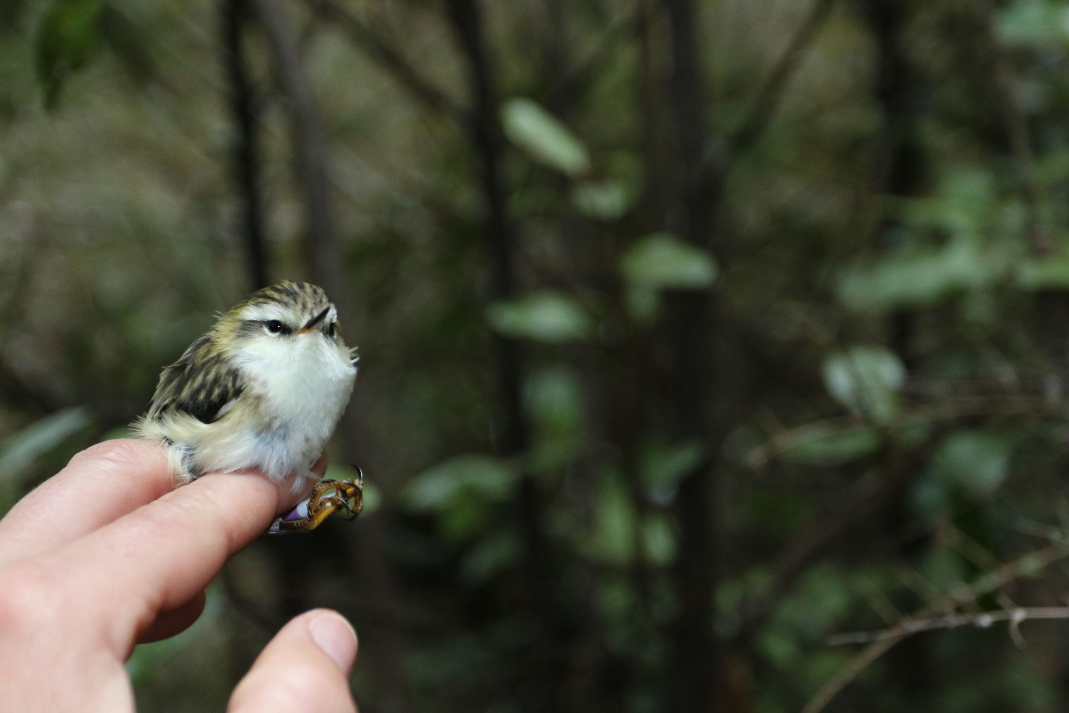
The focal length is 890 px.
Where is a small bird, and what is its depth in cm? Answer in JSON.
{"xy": [255, 389], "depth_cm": 18.2}
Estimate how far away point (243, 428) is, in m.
0.180
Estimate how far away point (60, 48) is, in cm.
18.0
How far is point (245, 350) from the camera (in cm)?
19.0
